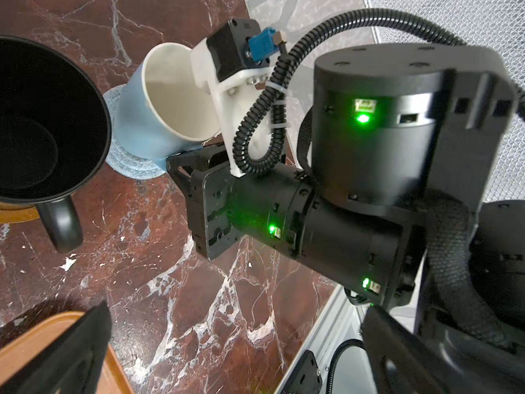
Which ways, and how much each, should the gripper shift so its fingertips land on the black mug at <5, 117> in centimeters? Reply in plain English.
The hand-frame displacement from the fingertips to the black mug at <5, 117> is 18.8 centimetres to the left, 2.8 centimetres up and 15.3 centimetres forward.
